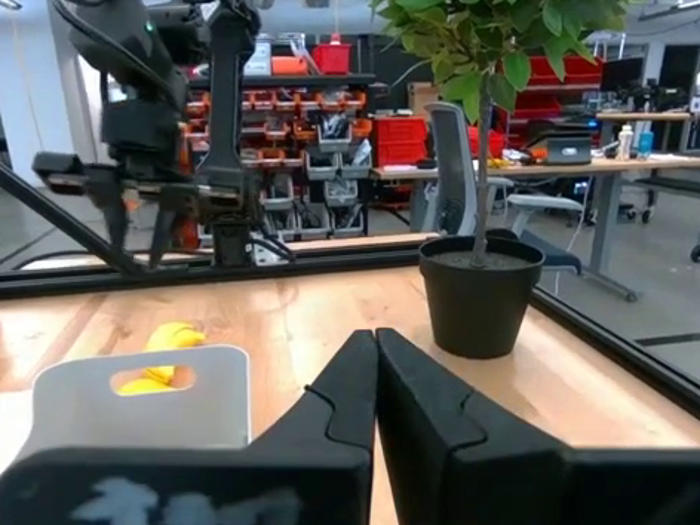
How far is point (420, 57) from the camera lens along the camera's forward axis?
43.6 cm

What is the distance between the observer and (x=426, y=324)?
572mm

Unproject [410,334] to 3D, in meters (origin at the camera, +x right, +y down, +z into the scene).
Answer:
(0.067, 0.081, 0.543)

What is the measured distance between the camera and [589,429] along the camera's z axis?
39.0 cm

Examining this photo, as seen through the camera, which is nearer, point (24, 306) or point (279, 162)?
point (24, 306)

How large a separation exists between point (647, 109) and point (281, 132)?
306.0 centimetres

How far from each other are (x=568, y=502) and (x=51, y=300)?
0.731 meters

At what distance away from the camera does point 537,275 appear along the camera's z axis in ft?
1.544

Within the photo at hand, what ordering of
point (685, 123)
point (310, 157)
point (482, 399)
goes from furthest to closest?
point (685, 123), point (310, 157), point (482, 399)

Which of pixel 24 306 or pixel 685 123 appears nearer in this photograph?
pixel 24 306

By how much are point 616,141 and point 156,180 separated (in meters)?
3.040

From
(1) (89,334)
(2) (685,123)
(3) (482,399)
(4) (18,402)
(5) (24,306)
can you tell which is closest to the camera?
(3) (482,399)

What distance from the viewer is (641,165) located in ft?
8.123

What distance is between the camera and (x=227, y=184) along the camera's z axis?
463 millimetres

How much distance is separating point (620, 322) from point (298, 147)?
5.827 ft

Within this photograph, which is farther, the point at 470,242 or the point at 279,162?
the point at 279,162

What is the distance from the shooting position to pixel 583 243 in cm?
327.3

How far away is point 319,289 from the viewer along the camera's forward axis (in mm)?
676

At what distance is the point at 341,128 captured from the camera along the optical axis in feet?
7.143

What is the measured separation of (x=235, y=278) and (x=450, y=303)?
0.351 meters

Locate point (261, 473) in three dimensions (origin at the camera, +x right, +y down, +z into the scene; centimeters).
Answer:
(-0.6, 1.5, 3.4)

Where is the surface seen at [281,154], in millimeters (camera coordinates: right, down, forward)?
(-326, -505, 2237)

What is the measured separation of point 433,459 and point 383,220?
353.8 centimetres
